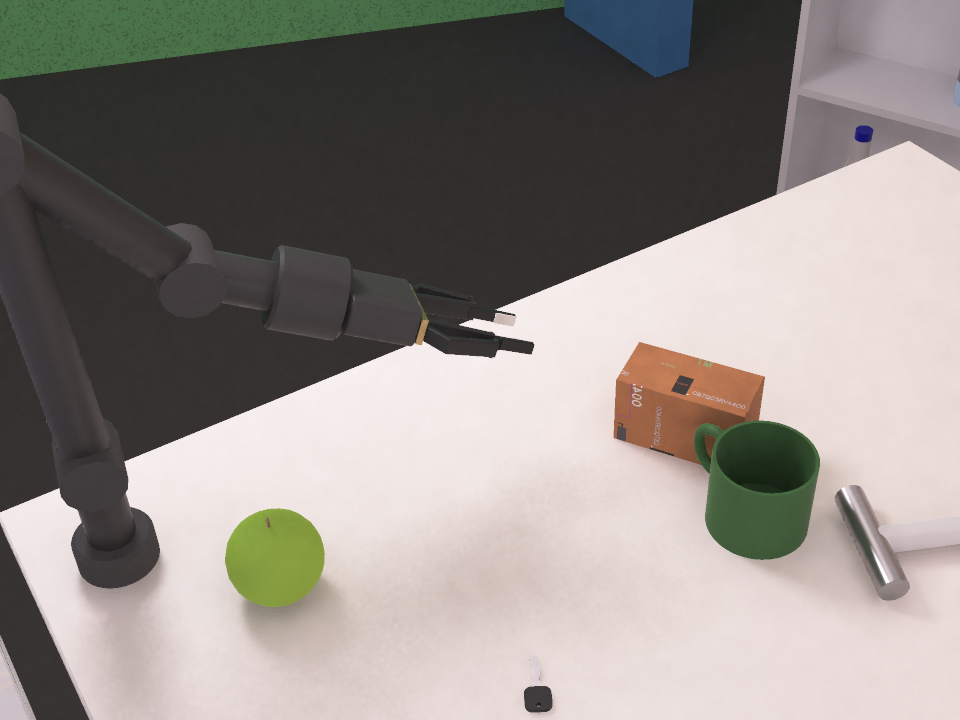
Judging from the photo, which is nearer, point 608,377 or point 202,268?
point 202,268

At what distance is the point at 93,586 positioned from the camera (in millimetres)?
1174

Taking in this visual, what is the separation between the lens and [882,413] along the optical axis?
130.6cm

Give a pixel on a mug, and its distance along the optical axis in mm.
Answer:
(763, 470), 1223 mm

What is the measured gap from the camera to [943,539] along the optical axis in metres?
1.161

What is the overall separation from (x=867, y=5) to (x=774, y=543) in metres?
1.499

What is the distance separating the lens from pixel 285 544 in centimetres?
110.7

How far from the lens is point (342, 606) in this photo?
114.8 centimetres

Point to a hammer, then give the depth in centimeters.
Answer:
(890, 540), 115.6 centimeters

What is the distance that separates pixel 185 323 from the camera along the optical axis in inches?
114.36

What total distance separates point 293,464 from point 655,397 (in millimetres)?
347

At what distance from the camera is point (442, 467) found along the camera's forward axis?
1.270 m

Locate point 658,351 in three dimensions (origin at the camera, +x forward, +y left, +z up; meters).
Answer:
(1.269, -0.168, 0.008)

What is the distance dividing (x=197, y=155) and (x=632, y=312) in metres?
2.217

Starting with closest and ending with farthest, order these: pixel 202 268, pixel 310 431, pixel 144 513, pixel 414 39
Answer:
pixel 202 268 → pixel 144 513 → pixel 310 431 → pixel 414 39

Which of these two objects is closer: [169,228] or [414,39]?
[169,228]

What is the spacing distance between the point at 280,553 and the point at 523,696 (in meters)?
0.228

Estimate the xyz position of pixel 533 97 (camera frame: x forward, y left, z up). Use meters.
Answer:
(3.581, -0.142, 0.697)

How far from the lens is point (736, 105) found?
351.6 centimetres
